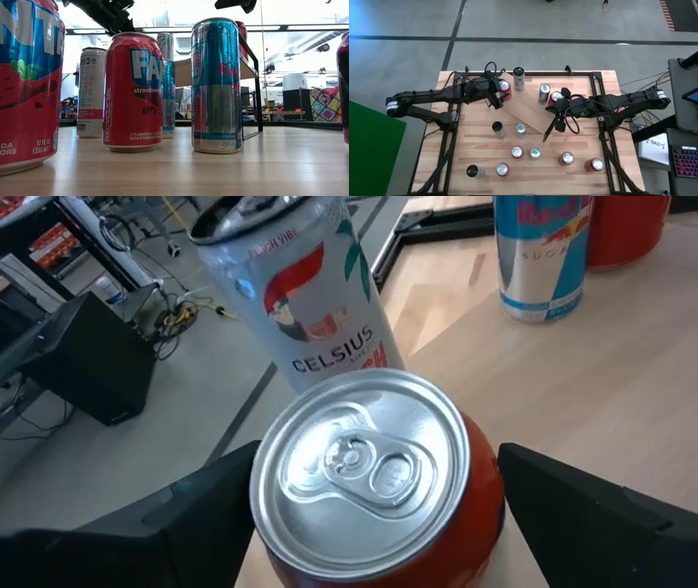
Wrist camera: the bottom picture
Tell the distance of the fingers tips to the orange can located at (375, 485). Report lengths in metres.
Looks like 0.031 metres.
